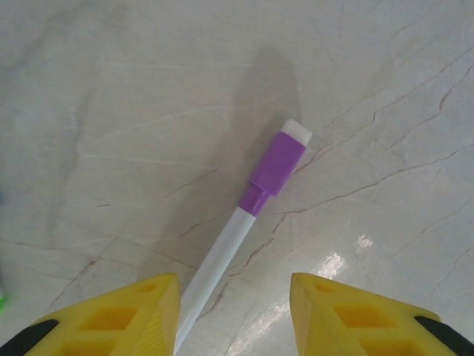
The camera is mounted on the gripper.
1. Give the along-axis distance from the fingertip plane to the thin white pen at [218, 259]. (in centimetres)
2.6 cm
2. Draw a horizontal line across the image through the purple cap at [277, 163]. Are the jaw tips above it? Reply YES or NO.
NO
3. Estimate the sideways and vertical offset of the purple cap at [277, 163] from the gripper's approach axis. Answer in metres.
Right by 0.017 m, up by 0.027 m
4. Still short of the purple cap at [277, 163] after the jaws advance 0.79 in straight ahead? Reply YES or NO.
YES
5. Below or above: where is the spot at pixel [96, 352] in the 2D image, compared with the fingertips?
Below
